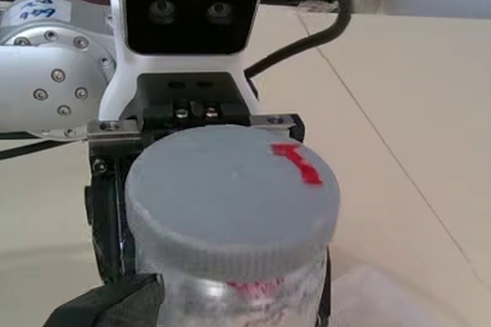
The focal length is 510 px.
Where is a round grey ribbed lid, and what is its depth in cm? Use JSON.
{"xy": [228, 203], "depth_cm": 10.9}
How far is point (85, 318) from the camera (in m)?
0.074
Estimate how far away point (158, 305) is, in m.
0.107
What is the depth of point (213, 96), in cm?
17.7
